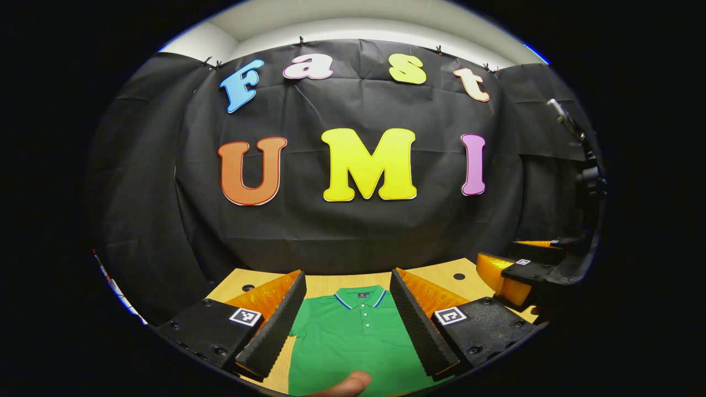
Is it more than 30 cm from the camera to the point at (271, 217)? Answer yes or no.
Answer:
Yes.
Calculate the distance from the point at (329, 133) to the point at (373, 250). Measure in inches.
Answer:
21.0 in.
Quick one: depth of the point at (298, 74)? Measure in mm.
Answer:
567 mm.
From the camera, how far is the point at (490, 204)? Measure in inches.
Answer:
23.6 in.
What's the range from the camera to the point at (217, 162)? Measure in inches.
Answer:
23.0 in.
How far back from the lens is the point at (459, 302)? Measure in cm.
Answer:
7.7 cm.
